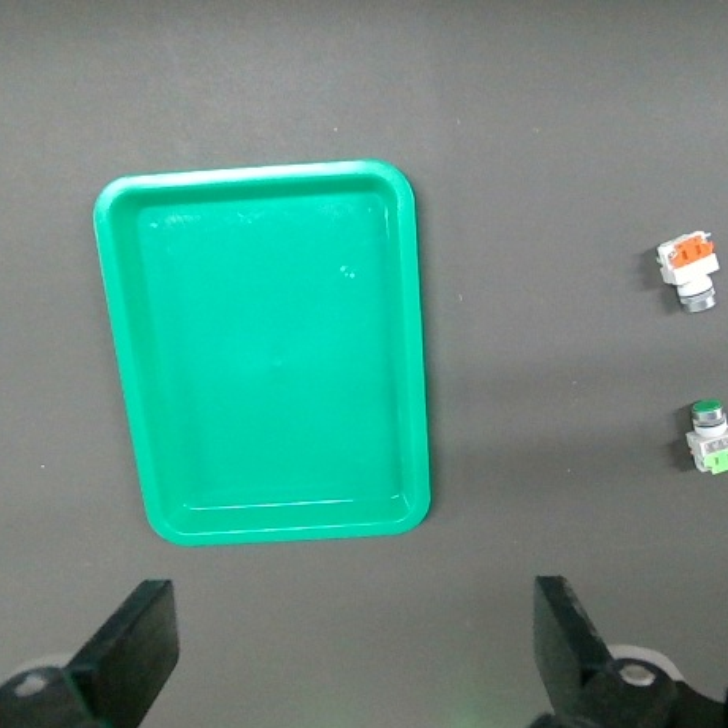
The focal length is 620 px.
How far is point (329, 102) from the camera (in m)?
0.504
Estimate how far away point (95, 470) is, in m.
0.586
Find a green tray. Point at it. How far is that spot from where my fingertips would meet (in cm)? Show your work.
Where the fingertips would meet: pixel (357, 618), depth ≈ 16.4 cm
Green tray: pixel (266, 350), depth ≈ 55.4 cm
Ahead = object depth - fingertip depth = 55.4 - 16.4 = 39.0 cm
Right of the fingertips ≈ -10.6 cm
Down from the fingertips ≈ -9.5 cm
Straight-line distance = √(ahead² + right² + down²) = √(39.0² + (-10.6)² + (-9.5)²) = 41.5 cm
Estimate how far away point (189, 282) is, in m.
0.539
